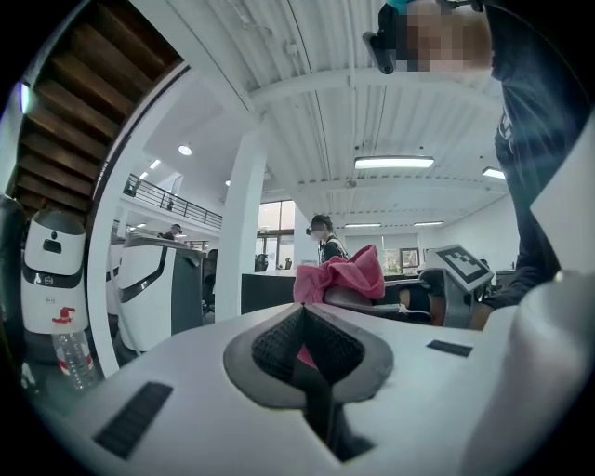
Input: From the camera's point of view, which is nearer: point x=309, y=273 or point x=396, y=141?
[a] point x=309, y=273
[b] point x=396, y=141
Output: a
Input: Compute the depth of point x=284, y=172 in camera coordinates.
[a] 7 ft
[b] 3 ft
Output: a
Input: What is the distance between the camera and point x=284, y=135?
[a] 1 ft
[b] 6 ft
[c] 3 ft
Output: b
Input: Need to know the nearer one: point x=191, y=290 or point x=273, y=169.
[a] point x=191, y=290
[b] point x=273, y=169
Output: a
